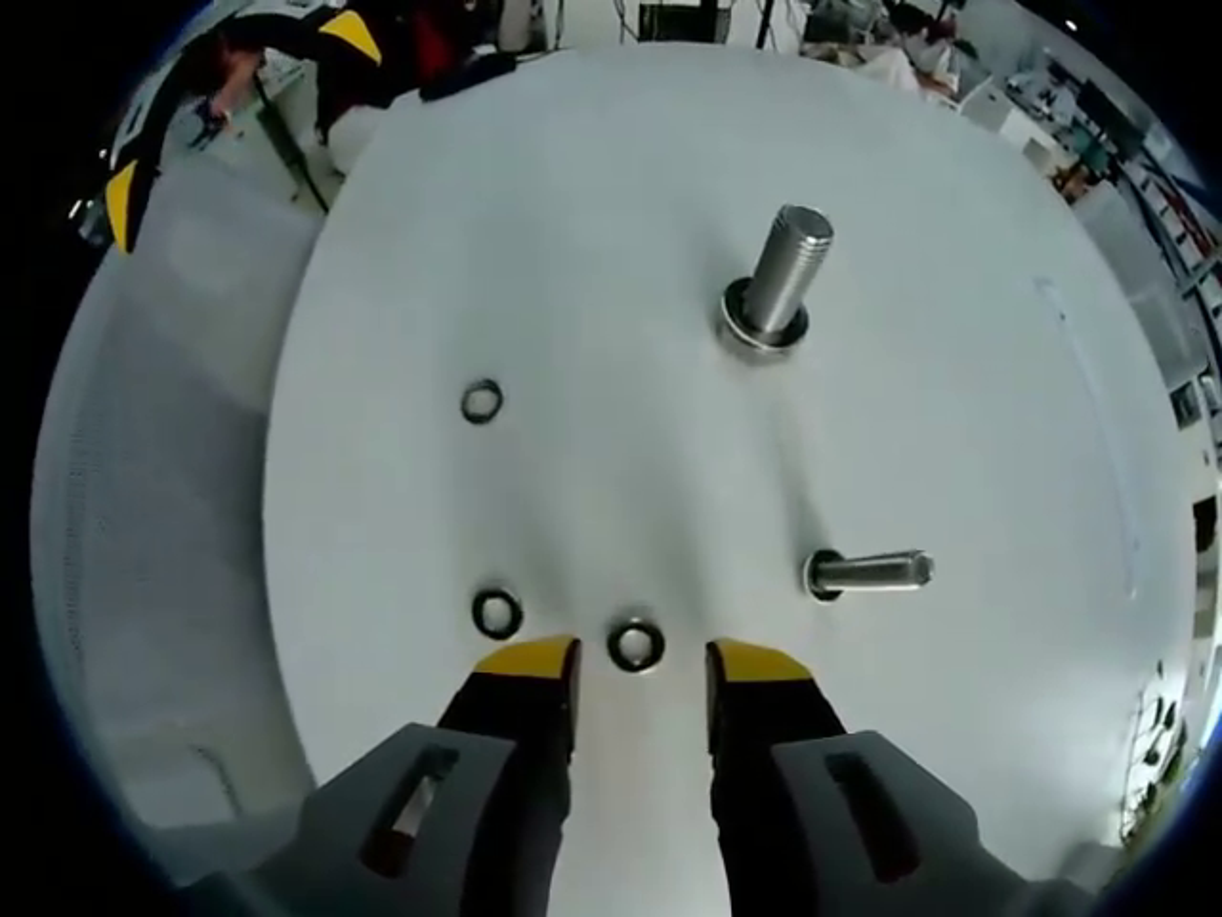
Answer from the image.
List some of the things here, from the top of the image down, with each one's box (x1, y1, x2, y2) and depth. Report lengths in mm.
- silver metal bolt: [722, 204, 834, 357]; 129 mm
- metal ring: [720, 277, 810, 357]; 136 mm
- silver metal bolt: [802, 550, 934, 602]; 119 mm

